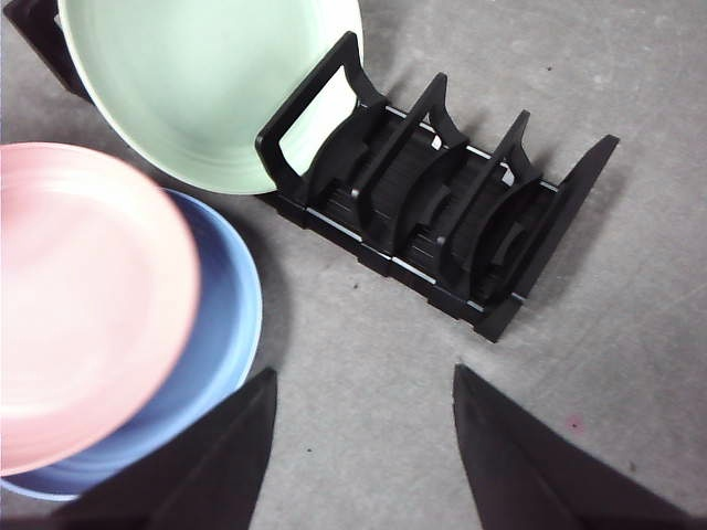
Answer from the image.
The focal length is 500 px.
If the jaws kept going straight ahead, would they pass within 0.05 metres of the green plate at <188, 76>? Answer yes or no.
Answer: No
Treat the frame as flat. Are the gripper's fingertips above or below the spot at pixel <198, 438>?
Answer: Above
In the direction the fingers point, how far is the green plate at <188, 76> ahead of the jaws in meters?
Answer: 0.23 metres
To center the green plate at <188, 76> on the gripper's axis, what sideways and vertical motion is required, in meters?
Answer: 0.11 metres to the left / 0.07 metres up
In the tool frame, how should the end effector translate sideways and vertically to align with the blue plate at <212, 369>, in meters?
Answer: 0.10 metres to the left / 0.10 metres down
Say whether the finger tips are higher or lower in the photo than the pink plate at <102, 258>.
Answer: Lower
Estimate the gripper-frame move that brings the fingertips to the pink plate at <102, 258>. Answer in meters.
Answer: 0.17 metres to the left / 0.04 metres down / 0.21 metres forward
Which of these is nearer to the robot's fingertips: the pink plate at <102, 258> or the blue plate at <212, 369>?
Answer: The blue plate
